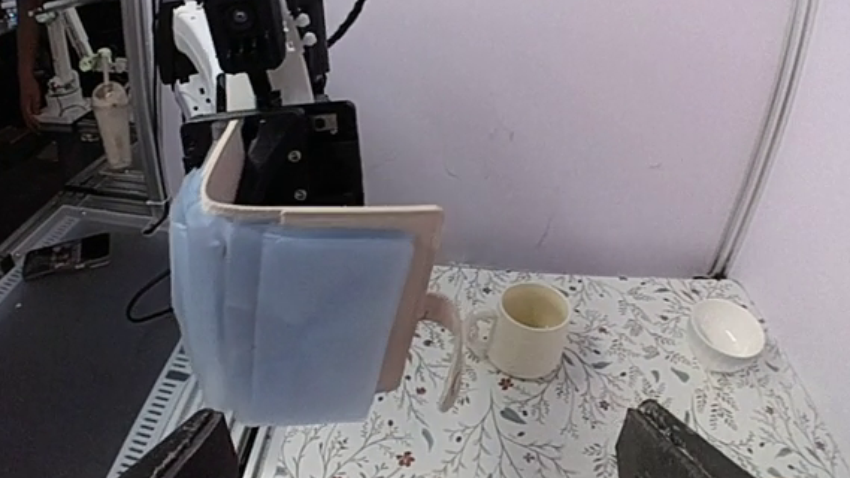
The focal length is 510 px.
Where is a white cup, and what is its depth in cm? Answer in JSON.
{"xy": [526, 341], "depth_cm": 56.5}
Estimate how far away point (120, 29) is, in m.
1.10
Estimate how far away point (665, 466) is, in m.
0.07
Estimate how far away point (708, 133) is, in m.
0.73
